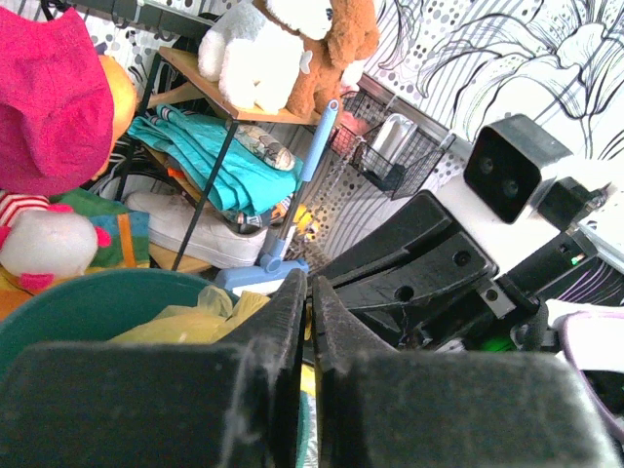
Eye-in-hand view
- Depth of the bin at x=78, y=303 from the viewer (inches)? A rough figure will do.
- 12 in
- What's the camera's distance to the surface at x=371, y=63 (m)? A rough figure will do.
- 0.90 m
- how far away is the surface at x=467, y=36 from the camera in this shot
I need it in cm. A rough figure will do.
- 77 cm
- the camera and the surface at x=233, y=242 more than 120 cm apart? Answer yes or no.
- No
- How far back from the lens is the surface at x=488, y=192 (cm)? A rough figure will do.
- 19 cm
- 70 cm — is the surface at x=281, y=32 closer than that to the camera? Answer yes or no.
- Yes
